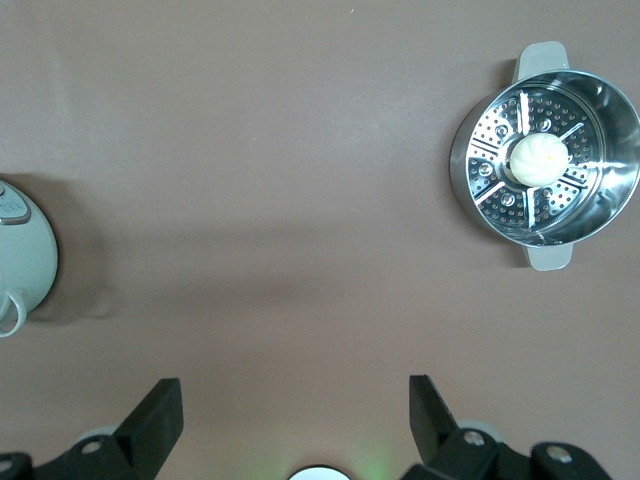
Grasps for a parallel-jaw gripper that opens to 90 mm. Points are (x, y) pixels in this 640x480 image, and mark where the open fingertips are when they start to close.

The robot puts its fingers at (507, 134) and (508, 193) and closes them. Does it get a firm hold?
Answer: No

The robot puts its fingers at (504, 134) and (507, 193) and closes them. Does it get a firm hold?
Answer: No

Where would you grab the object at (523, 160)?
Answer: [[534, 190], [538, 129]]

